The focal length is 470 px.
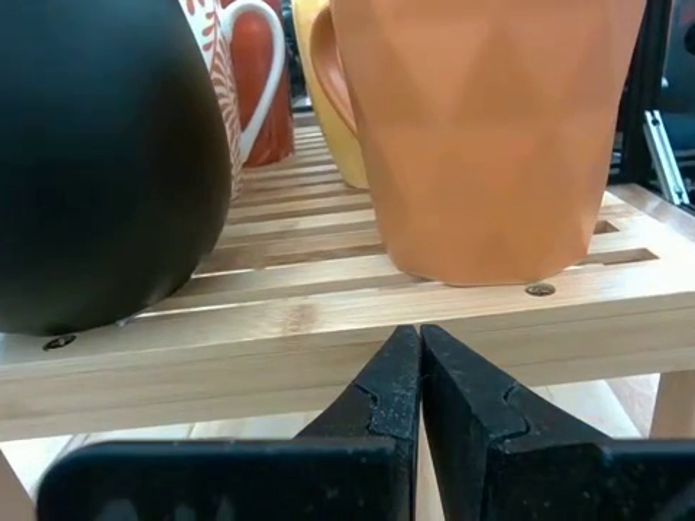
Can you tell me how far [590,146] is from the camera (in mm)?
123

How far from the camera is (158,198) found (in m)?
0.138

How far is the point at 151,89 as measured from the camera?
128 mm

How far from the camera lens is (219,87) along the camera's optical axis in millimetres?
242

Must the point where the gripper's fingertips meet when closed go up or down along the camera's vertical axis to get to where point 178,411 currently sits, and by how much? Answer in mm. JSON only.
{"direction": "down", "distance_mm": 29}

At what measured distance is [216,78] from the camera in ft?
0.781

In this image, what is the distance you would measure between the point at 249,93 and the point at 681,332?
0.240 m

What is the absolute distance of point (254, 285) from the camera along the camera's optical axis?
172 mm

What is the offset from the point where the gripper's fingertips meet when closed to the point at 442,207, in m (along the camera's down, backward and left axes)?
(-0.035, -0.025, -0.011)

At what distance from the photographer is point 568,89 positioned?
111 mm

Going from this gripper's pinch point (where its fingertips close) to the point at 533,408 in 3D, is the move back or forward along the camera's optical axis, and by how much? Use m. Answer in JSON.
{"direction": "back", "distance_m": 0.044}

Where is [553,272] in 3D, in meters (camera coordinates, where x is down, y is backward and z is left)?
(0.004, -0.141, -0.064)

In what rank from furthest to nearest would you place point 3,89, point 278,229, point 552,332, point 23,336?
point 278,229, point 23,336, point 552,332, point 3,89

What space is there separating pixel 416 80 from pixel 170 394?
119 mm

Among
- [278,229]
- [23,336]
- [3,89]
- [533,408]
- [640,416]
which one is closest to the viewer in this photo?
[533,408]

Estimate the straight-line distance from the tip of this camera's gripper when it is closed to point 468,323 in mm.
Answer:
29

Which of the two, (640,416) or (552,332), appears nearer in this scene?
(552,332)

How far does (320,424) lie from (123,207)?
97mm

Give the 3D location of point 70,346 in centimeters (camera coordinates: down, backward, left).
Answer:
(2.7, -15.3, 8.8)

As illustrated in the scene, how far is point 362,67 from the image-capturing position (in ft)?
0.406

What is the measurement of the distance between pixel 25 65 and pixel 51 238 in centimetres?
4.1

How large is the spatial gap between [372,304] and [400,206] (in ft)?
0.104

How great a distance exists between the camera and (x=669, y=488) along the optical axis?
0.034 metres

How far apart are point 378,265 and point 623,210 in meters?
0.101

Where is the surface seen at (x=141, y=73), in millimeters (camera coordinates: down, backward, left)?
(-49, -126, 54)

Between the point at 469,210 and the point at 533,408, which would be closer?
the point at 533,408

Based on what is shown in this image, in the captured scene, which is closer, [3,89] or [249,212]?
[3,89]
